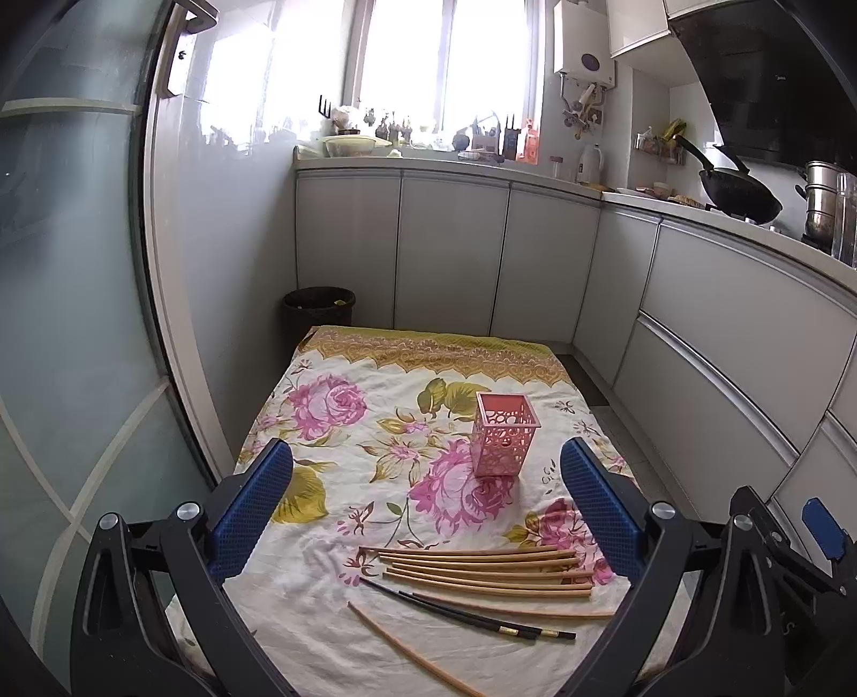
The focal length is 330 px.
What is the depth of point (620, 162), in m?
1.283
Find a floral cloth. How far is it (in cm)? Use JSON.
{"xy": [332, 578], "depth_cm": 28.5}
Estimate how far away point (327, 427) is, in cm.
50.7
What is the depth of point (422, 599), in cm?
27.5
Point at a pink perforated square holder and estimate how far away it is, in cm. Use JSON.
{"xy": [503, 435], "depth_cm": 41.3}
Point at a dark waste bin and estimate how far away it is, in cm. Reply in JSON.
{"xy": [319, 311], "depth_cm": 98.0}
